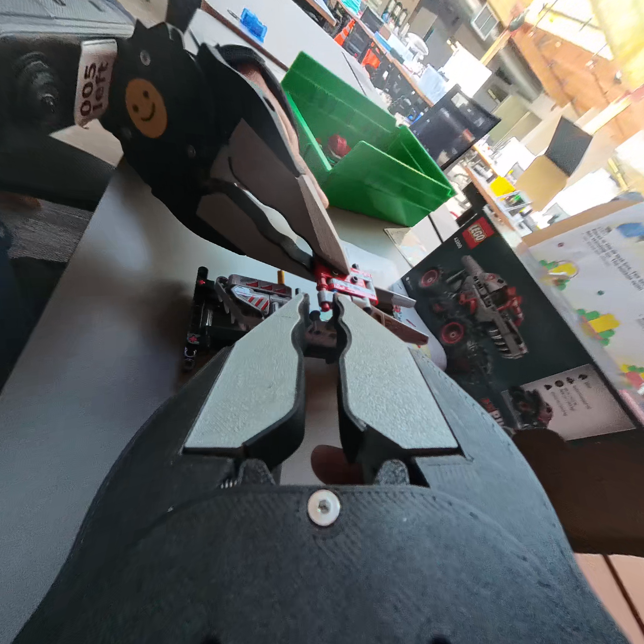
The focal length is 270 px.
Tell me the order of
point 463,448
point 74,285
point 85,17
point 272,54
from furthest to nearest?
point 272,54 → point 74,285 → point 85,17 → point 463,448

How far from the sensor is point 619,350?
0.33 metres

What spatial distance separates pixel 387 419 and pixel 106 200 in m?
0.27

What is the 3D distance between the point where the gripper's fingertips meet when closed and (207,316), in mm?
90

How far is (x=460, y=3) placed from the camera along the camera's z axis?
4.84 meters

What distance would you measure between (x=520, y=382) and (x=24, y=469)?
0.37 metres

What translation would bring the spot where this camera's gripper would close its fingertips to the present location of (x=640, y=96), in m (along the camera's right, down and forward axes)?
(5.772, -4.072, 4.749)

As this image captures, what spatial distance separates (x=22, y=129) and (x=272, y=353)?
12.9cm

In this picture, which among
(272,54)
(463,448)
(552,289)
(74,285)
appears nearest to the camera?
(463,448)

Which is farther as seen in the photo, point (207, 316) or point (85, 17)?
point (207, 316)

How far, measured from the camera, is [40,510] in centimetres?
11.9

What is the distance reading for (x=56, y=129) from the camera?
0.12 m

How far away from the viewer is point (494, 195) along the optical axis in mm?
2086

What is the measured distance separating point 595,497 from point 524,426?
9.0cm

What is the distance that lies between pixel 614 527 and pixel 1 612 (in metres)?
0.44

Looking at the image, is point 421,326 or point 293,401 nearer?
point 293,401

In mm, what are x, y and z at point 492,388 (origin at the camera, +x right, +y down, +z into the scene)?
(186, 73, 295)

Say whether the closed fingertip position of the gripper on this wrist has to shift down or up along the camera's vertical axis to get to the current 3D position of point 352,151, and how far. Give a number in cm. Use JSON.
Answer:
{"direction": "up", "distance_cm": 19.8}

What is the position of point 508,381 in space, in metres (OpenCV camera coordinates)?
(0.196, 0.062, 0.283)

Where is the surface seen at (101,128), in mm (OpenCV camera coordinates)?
(-497, -436, 608)

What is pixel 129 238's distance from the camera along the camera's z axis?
0.21 m

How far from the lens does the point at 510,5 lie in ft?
15.98

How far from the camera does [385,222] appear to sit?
0.51 m

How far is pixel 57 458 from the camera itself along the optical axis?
0.427ft

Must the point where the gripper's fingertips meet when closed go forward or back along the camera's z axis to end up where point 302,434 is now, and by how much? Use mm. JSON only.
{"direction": "back", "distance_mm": 75}

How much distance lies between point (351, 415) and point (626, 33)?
8012mm

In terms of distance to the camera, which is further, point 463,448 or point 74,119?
point 74,119
